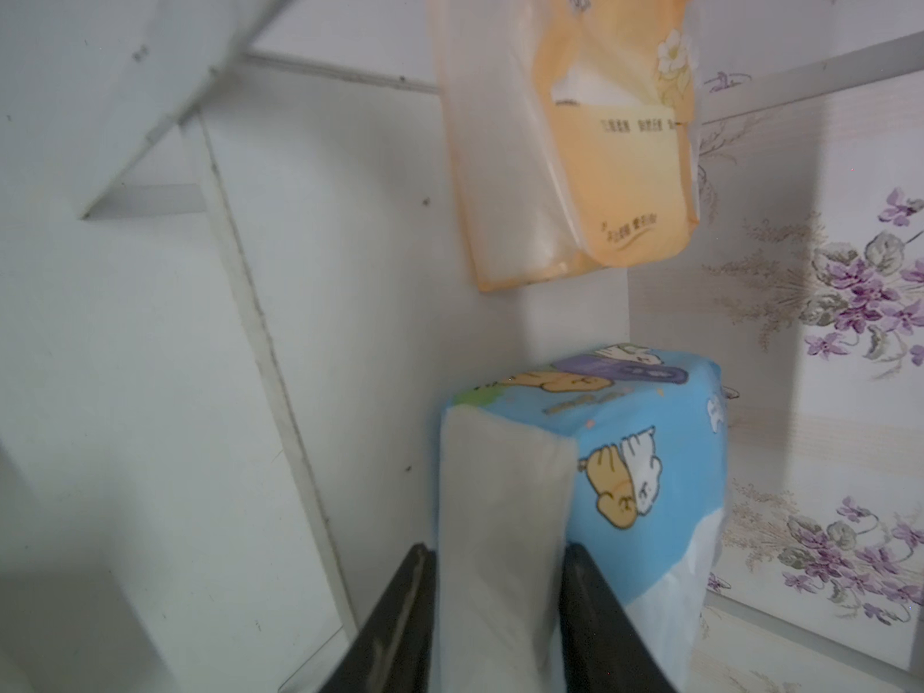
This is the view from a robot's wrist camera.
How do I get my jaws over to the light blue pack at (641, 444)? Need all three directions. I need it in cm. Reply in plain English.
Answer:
The fingertips need to go 4.0 cm to the right, 1.7 cm up and 2.2 cm forward.
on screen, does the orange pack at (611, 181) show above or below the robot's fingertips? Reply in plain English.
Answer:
In the photo, the orange pack at (611, 181) is above the robot's fingertips.
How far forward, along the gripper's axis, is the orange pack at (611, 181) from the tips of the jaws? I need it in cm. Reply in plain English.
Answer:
5.8 cm along the approach axis.
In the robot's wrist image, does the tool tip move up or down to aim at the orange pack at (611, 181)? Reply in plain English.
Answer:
Go up to aim at the orange pack at (611, 181).
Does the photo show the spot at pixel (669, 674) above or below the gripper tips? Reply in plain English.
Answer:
In the photo, the spot at pixel (669, 674) is below the gripper tips.
